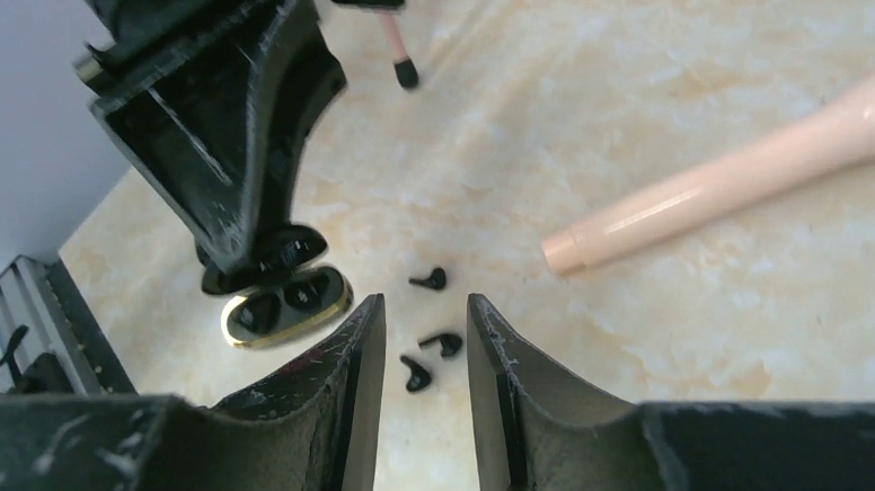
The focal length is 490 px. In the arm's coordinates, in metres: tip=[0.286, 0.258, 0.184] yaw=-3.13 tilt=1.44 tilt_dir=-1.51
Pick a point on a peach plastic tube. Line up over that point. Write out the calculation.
Peach plastic tube: at (859, 131)
Going straight down, the gripper lands at: (547, 416)
Gap right in the image ≈ 0.188 m
Gap up in the image ≈ 0.118 m
Image right, in the arm's axes = (cos(yaw), sin(yaw)) = (cos(-3.13), sin(-3.13)) = (-1.000, -0.012)
Image up, in the arm's axes = (-sin(yaw), cos(yaw)) = (0.012, -1.000)
Move = gap right × image right + gap up × image up = 0.188 × (-1.000, -0.012) + 0.118 × (0.012, -1.000) = (-0.187, -0.120) m
Target = tip + move = (0.286, 0.258) + (-0.187, -0.120) = (0.099, 0.138) m
Length of the move = √((-0.187)² + (-0.120)²) = 0.222 m
Lined up to begin with (within 0.02 m)? 0.222 ≥ 0.02, so no
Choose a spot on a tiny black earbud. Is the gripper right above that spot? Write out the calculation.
Tiny black earbud: at (417, 382)
Going straight down, the gripper lands at: (547, 416)
Gap right in the image ≈ -0.078 m
Gap up in the image ≈ 0.026 m
Image right, in the arm's axes = (cos(yaw), sin(yaw)) = (cos(-3.13), sin(-3.13)) = (-1.000, -0.012)
Image up, in the arm's axes = (-sin(yaw), cos(yaw)) = (0.012, -1.000)
Move = gap right × image right + gap up × image up = -0.078 × (-1.000, -0.012) + 0.026 × (0.012, -1.000) = (0.078, -0.025) m
Target = tip + move = (0.286, 0.258) + (0.078, -0.025) = (0.364, 0.233) m
Length of the move = √(0.078² + (-0.025)²) = 0.082 m
Lined up (within 0.02 m)? 0.082 ≥ 0.02, so no
